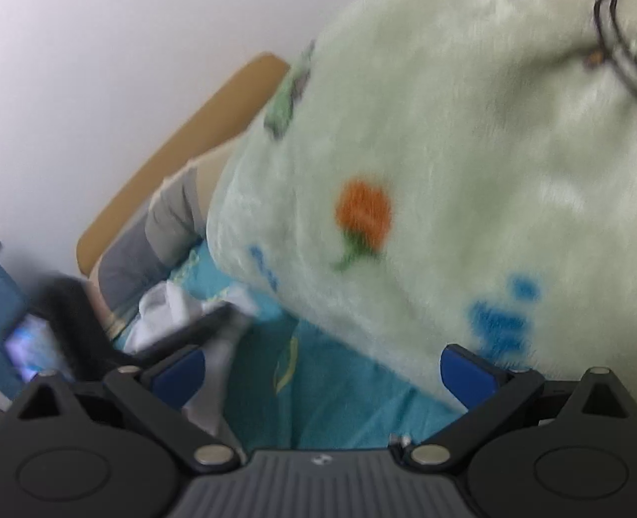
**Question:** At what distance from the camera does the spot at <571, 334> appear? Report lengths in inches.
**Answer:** 4.6

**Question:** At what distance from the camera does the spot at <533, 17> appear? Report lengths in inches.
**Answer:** 5.8

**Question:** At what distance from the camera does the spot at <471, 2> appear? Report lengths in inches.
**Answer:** 6.8

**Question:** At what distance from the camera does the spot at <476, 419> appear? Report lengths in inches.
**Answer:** 2.6

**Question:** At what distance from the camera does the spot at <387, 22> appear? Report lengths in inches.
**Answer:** 7.6

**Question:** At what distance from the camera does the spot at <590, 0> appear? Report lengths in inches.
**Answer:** 5.3

